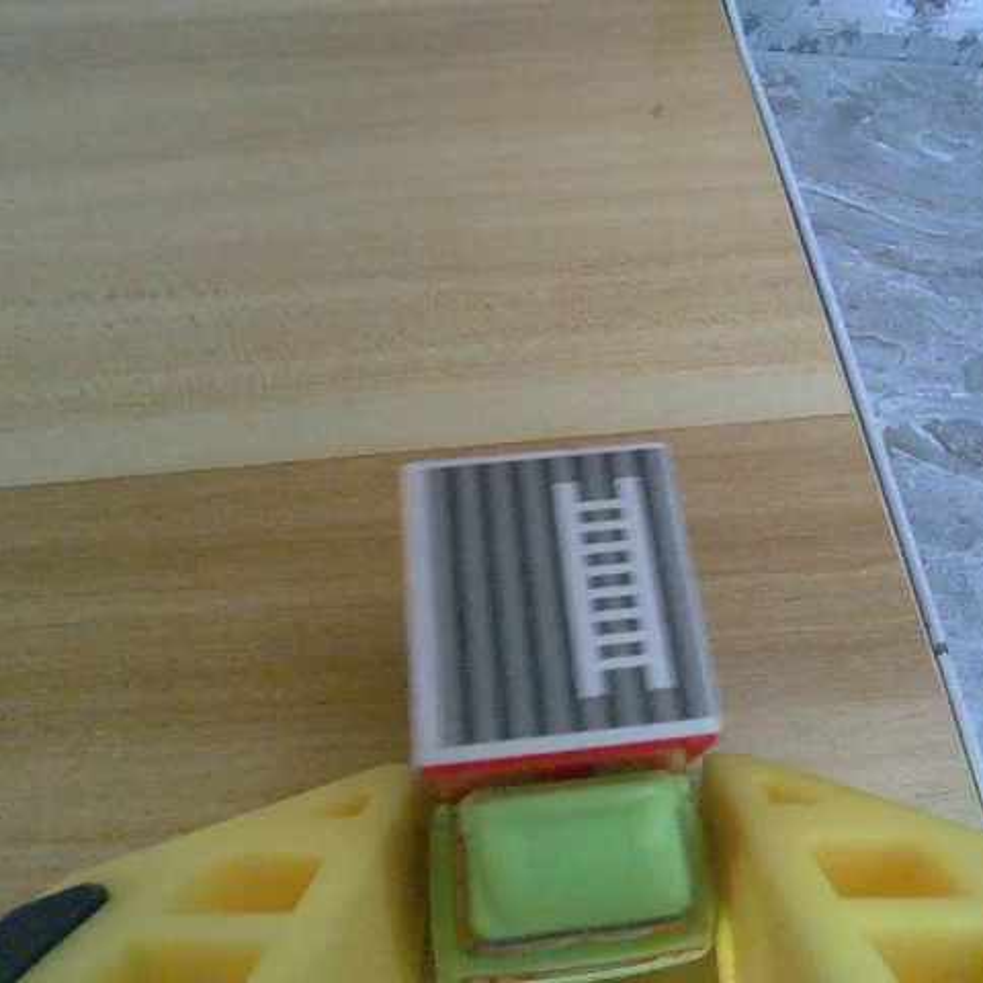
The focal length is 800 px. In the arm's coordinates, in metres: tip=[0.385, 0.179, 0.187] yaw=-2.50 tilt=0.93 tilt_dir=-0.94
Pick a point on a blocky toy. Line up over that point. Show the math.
Blocky toy: at (547, 840)
Spot straight below the gripper: (566, 795)
Error right in the picture ≈ -0.001 m
Error up in the picture ≈ -0.007 m
Picture right, in the arm's axes = (cos(yaw), sin(yaw)) = (cos(-2.50), sin(-2.50)) = (-0.801, -0.598)
Picture up, in the arm's axes = (-sin(yaw), cos(yaw)) = (0.598, -0.801)
Move = error right × picture right + error up × picture up = -0.001 × (-0.801, -0.598) + (-0.007) × (0.598, -0.801) = (-0.003, 0.006) m
New position = tip + move = (0.385, 0.179) + (-0.003, 0.006) = (0.382, 0.185) m
Distance to move = √((-0.003)² + 0.006²) = 0.007 m
Lined up before the move (within 0.02 m)? 0.007 < 0.02, so yes
